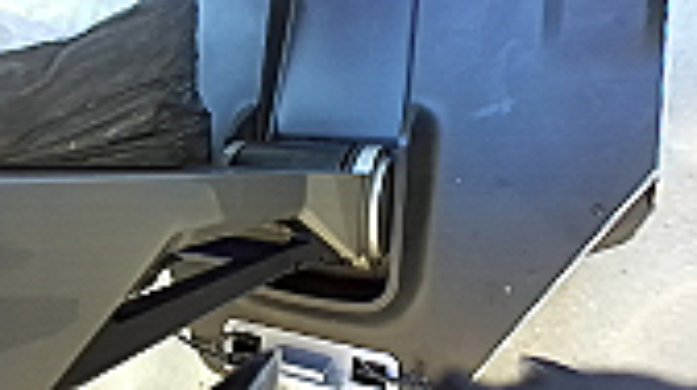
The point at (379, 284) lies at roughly 0.40 m from the camera.
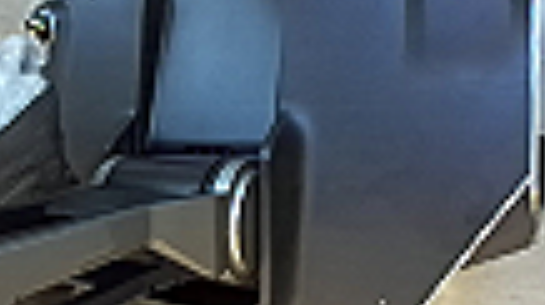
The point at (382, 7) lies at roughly 0.44 m from the camera.
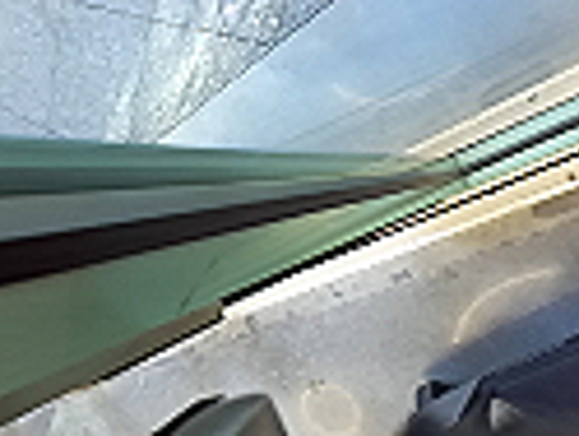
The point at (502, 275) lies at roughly 1.01 m from the camera.
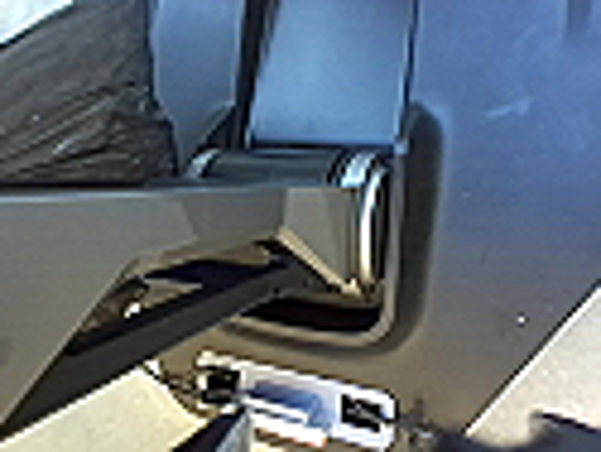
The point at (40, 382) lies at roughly 0.15 m from the camera.
